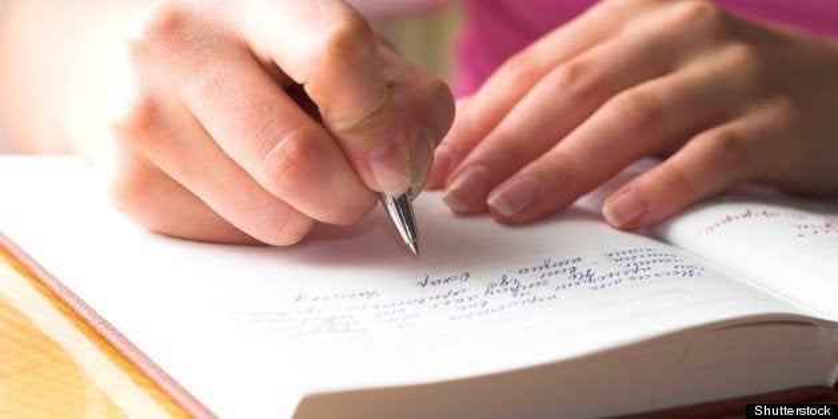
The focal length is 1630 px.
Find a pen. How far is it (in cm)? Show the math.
Position in the image: (402, 219)
Opposite edges: (392, 196), (418, 254)
Apparent size = sqrt((418 - 392)^2 + (254 - 196)^2) = 64 px
True size: about 1.8 cm
Distance from the camera = focal length * true size / apparent size = 1630 * 1.8 / 64 = 45.8 cm
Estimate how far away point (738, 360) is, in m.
0.424
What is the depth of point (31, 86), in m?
0.644
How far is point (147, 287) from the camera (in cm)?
43.9
